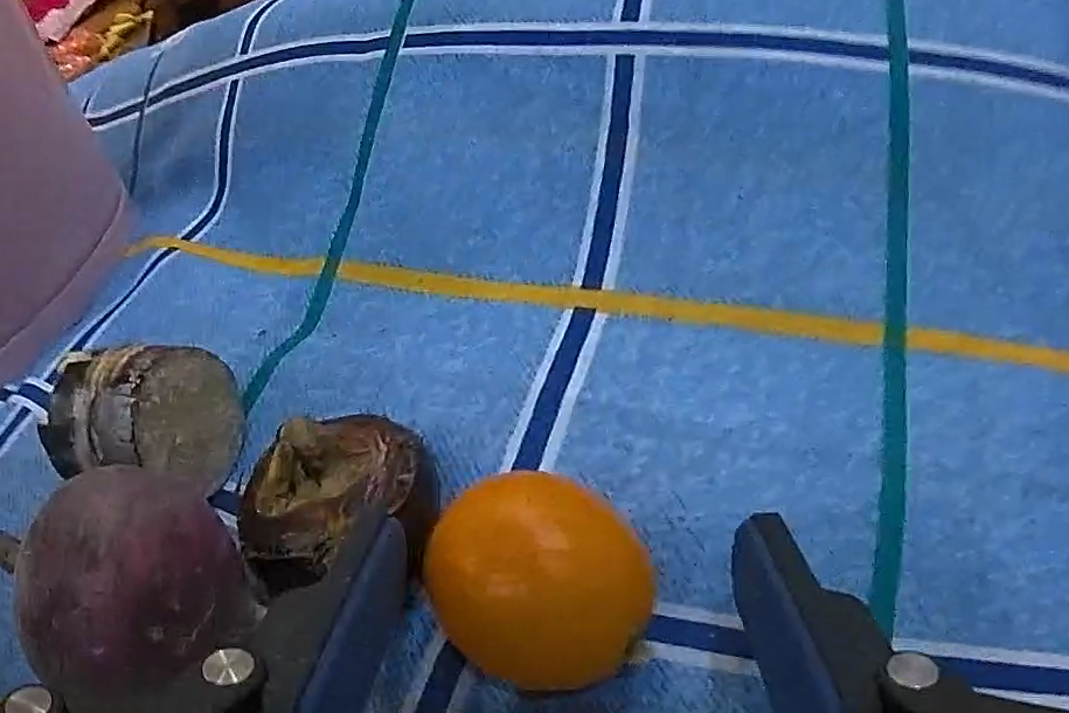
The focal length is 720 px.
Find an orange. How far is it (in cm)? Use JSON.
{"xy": [540, 579], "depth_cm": 10.4}
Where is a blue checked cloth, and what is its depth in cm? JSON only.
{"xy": [663, 115], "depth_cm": 19.1}
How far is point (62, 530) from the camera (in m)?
0.099
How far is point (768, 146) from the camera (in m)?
0.181
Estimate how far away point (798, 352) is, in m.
0.162
